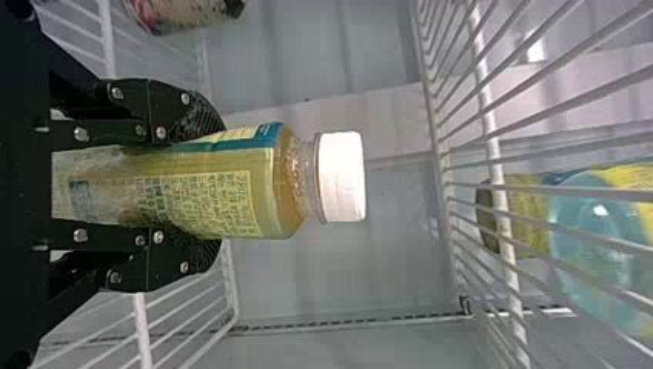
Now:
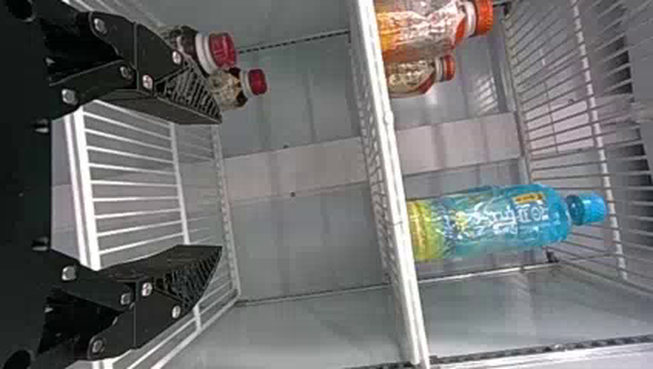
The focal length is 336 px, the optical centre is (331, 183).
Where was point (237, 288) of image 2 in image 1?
[234, 307]
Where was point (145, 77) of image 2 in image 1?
moved
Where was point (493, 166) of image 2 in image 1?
[639, 129]
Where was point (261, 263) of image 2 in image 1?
[268, 272]
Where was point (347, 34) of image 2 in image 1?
out of view
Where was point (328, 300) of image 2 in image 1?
[371, 339]
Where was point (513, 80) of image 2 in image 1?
out of view
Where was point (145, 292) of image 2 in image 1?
on the gripper
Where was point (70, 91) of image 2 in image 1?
on the gripper
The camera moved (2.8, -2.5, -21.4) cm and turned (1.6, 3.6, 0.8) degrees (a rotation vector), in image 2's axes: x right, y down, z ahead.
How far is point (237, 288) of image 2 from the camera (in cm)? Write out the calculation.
Match in image 1: (234, 307)
Lens distortion: small
Corrected for the turn = (234, 307) rotated by (-1.6, -3.6, -0.8) degrees = (211, 322)
Disparity in y = 322 - 288 = 34 px
Pixels from centre = 322 - 183 = 139 px
Depth = (focal length × move down - pixels from centre × move ahead) / disparity = (336 × (-2.5) - 139 × (-21.4)) / 34 = (-840 - (-2974.6)) / 34 = 2134.6 / 34 = 62.8 cm
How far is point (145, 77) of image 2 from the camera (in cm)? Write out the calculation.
Match in image 1: it moved, so can't triangulate
Depth by eye ≈ 12.6 cm
